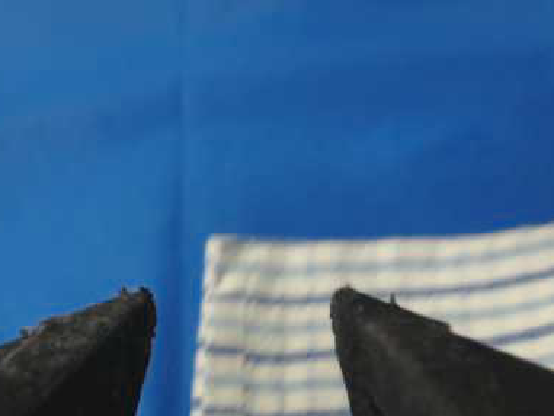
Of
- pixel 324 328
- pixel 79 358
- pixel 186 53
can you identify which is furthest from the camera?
pixel 186 53

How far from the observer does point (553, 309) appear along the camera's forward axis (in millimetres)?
395

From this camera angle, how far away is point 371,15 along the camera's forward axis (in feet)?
1.781

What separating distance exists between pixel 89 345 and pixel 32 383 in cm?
1.6

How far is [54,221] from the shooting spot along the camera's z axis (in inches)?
18.59

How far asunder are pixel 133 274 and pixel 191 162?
7.2cm

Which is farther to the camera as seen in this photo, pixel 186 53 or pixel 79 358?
pixel 186 53

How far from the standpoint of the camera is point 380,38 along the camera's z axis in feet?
1.740

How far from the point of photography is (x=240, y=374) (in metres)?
0.394

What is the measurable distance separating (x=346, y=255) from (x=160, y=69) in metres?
0.172

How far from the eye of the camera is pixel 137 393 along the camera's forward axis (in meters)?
0.143

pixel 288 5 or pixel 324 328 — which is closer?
pixel 324 328

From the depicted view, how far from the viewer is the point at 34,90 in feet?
1.746

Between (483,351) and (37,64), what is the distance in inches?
18.66

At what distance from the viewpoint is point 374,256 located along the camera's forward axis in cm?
42.9

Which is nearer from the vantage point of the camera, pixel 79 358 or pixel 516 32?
pixel 79 358

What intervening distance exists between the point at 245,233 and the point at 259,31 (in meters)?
0.142

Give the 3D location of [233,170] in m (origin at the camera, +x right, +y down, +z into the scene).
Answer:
(-0.022, -0.019, 0.481)

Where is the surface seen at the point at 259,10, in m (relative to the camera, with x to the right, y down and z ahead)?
(-0.010, -0.114, 0.555)

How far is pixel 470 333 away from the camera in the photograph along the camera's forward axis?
0.402 meters

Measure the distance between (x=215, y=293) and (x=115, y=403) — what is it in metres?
0.291

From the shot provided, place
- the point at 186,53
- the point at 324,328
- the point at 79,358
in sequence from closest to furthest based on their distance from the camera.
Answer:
the point at 79,358
the point at 324,328
the point at 186,53

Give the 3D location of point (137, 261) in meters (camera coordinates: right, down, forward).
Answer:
(-0.067, 0.025, 0.452)
